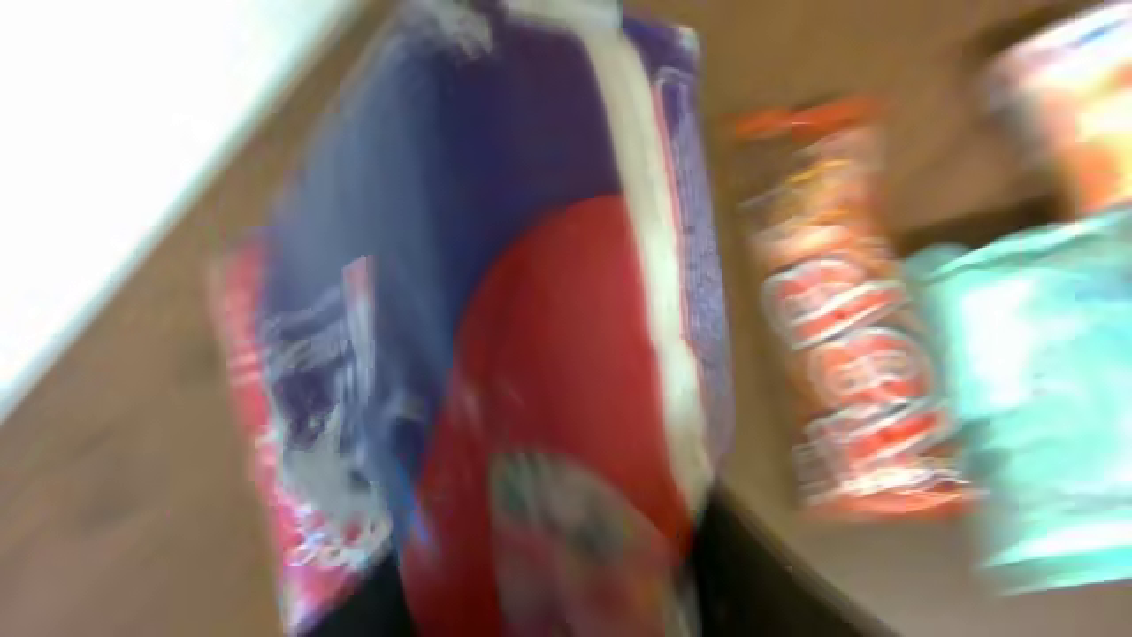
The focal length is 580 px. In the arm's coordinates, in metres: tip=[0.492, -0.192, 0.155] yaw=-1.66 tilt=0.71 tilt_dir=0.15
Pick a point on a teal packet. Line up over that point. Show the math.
Teal packet: pixel (1062, 407)
Where the gripper would land: (636, 489)
Gap right in the picture ≈ 0.158 m
Gap up in the picture ≈ 0.031 m
Picture right, in the arm's axes = (cos(yaw), sin(yaw)) = (cos(-1.66), sin(-1.66)) = (-0.089, -0.996)
Picture up, in the arm's axes = (-sin(yaw), cos(yaw)) = (0.996, -0.089)
Move = gap right × picture right + gap up × picture up = 0.158 × (-0.089, -0.996) + 0.031 × (0.996, -0.089) = (0.017, -0.160) m
Target = tip + move = (0.492, -0.192) + (0.017, -0.160) = (0.509, -0.352) m
Length of the move = √(0.017² + (-0.160)²) = 0.161 m
Lined up before moving (within 0.02 m)? 0.161 ≥ 0.02, so no
